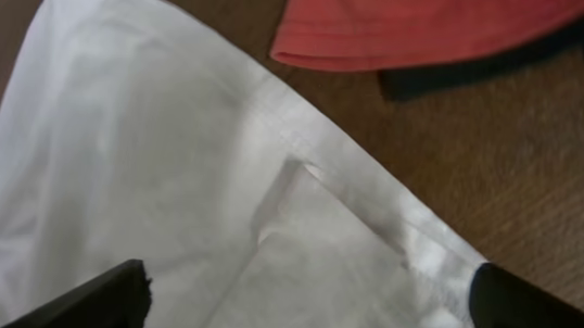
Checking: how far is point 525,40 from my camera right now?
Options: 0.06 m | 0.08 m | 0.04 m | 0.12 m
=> 0.12 m
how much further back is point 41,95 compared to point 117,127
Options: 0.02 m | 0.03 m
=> 0.03 m
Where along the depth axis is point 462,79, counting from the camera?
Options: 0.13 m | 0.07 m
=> 0.13 m
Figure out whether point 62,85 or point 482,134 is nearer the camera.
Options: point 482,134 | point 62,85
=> point 482,134
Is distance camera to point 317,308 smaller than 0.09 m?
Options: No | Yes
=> No
